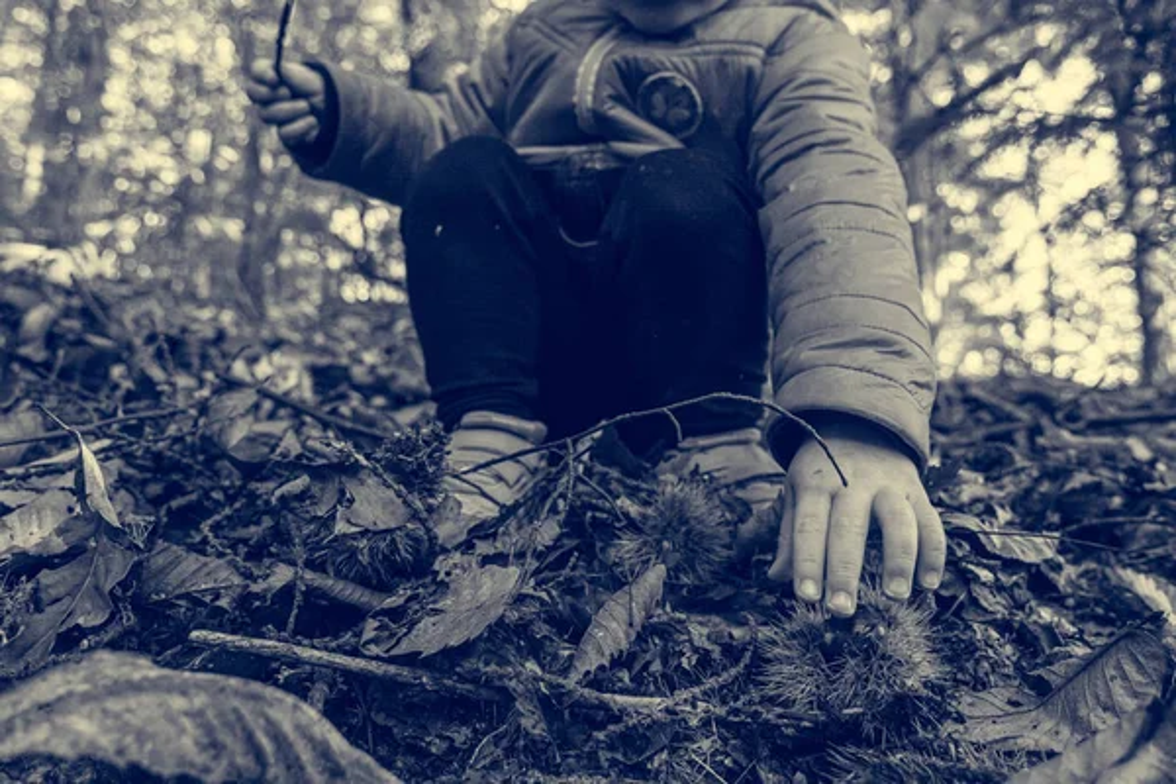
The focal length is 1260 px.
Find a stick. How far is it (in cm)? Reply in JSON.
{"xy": [671, 416], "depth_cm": 61.7}
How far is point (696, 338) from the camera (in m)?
0.780
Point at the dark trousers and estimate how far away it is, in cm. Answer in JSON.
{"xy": [587, 291], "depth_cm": 85.3}
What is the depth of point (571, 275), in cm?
85.4
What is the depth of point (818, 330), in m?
0.681
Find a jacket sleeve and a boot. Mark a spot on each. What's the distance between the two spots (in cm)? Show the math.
Jacket sleeve: pixel (835, 245), depth ≈ 70.5 cm
Boot: pixel (485, 449), depth ≈ 75.2 cm
Difference in the image plane ≈ 23.2 cm
Depth difference = 75.2 - 70.5 = 4.7 cm
Total distance = √(difference in the image plane² + depth difference²) = √(23.2² + 4.7²) = 23.7 cm
